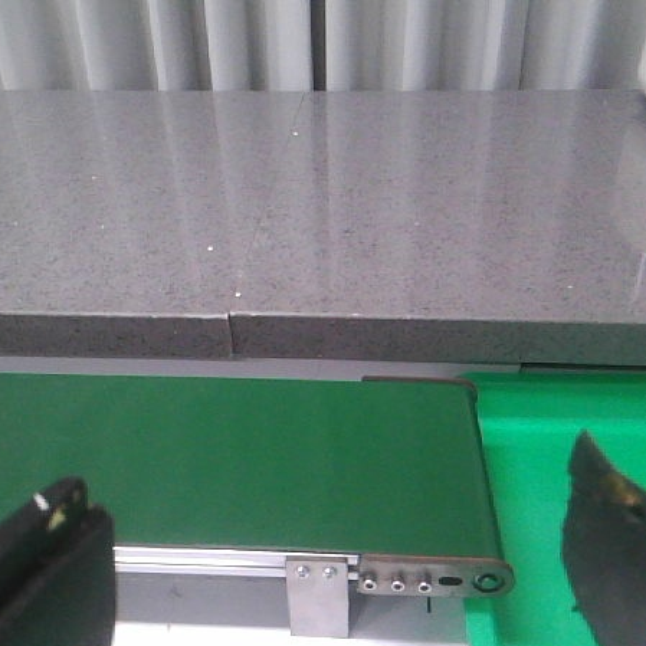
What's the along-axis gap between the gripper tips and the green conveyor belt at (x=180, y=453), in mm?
About 288 millimetres.
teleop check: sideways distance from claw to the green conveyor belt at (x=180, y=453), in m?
Left 0.091 metres.
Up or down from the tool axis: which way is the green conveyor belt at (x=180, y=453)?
Down.
